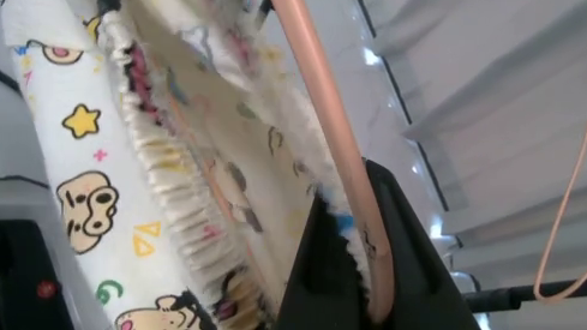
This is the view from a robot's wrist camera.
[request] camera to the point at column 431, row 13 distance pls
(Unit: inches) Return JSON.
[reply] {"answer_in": 56.5}
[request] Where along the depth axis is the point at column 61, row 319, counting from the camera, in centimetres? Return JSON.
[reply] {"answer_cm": 70.5}
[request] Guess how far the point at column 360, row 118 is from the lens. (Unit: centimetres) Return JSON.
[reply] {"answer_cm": 151.7}
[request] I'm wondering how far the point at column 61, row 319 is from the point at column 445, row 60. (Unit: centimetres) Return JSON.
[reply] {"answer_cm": 137.4}
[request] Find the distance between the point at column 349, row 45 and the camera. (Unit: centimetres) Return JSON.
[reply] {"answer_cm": 163.0}
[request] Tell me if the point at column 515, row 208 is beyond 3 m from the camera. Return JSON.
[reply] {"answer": false}
